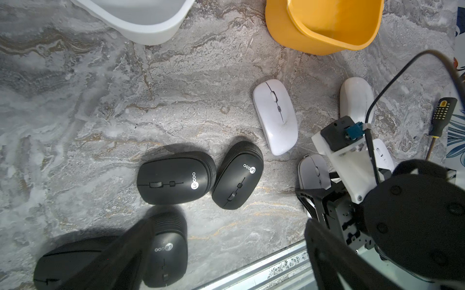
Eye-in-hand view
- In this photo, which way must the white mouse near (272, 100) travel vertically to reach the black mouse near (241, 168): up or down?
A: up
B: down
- B: down
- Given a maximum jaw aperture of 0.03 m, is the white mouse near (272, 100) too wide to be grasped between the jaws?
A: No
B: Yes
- B: Yes
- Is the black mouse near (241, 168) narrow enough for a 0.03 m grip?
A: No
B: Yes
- A: No
